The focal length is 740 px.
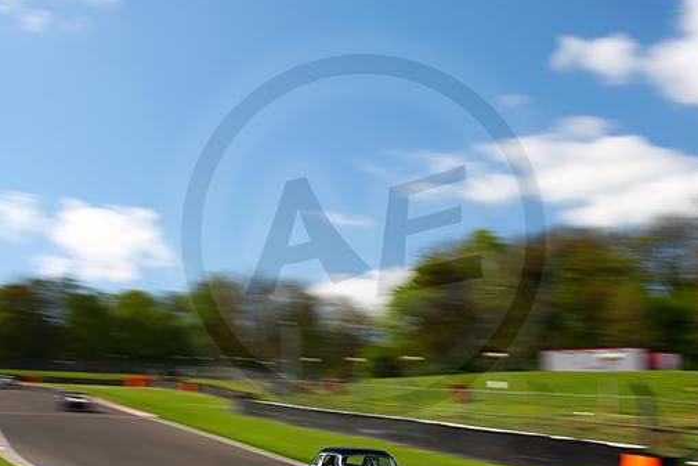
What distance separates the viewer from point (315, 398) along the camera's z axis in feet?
109

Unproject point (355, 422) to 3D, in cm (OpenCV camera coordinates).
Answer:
(26, 708, 2767)

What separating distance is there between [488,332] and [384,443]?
116ft

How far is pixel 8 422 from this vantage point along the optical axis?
27862 millimetres

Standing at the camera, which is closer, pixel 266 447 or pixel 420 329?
pixel 266 447

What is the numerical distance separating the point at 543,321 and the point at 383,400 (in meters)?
34.8

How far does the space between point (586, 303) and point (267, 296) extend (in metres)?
27.3

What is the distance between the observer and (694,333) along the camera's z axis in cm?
5428

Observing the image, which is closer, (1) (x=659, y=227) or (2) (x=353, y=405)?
(2) (x=353, y=405)

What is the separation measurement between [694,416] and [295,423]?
16034 millimetres

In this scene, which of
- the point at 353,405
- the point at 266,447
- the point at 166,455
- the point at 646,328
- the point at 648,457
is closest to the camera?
the point at 648,457

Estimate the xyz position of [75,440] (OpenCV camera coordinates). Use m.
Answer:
(-8.39, 6.36, 22.89)

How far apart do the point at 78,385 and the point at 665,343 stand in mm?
55036

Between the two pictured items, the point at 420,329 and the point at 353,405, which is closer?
the point at 353,405

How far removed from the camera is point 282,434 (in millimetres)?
28690

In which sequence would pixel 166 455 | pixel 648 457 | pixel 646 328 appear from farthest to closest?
pixel 646 328 > pixel 166 455 > pixel 648 457

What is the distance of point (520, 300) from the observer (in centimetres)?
6024

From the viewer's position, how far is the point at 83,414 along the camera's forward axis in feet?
115

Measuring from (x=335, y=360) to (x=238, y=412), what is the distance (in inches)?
633

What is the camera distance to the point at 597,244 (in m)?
63.1

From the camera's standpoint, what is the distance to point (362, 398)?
98.9 ft

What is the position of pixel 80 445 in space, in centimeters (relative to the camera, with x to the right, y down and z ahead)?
(-773, 614, 2152)

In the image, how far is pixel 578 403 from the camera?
2197 centimetres
